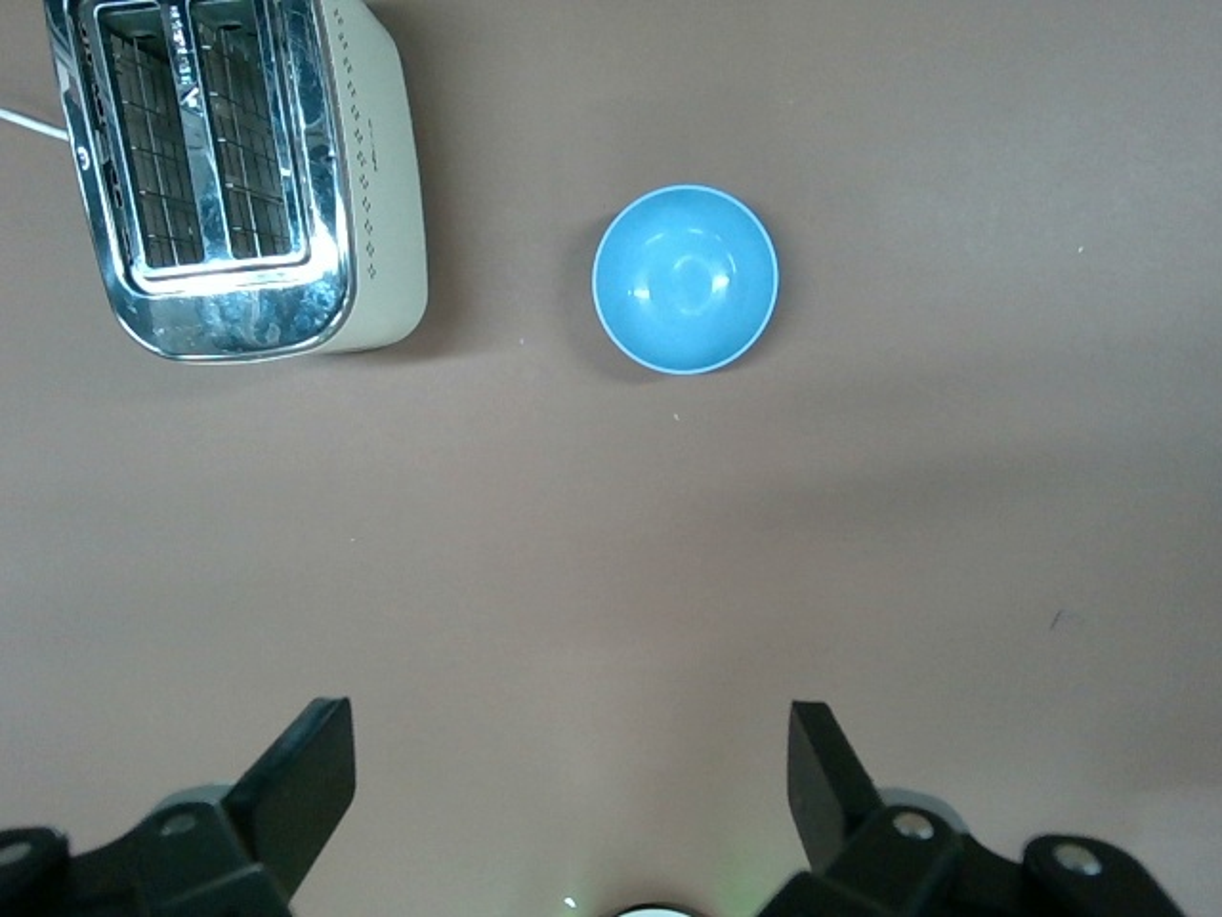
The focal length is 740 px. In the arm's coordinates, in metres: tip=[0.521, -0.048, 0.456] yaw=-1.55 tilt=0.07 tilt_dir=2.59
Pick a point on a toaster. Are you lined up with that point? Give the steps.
Toaster: pixel (243, 144)
Where the gripper would land: (626, 458)
Offset right in the picture ≈ -0.227 m
Offset up in the picture ≈ 0.218 m
Picture right, in the arm's axes = (cos(yaw), sin(yaw)) = (cos(-1.55), sin(-1.55)) = (0.021, -1.000)
Picture up, in the arm's axes = (-sin(yaw), cos(yaw)) = (1.000, 0.021)
Move = offset right × picture right + offset up × picture up = -0.227 × (0.021, -1.000) + 0.218 × (1.000, 0.021) = (0.213, 0.232) m
Target = tip + move = (0.521, -0.048) + (0.213, 0.232) = (0.734, 0.184) m
Distance to move = √(0.213² + 0.232²) = 0.315 m
Lined up (within 0.02 m)? 0.315 ≥ 0.02, so no
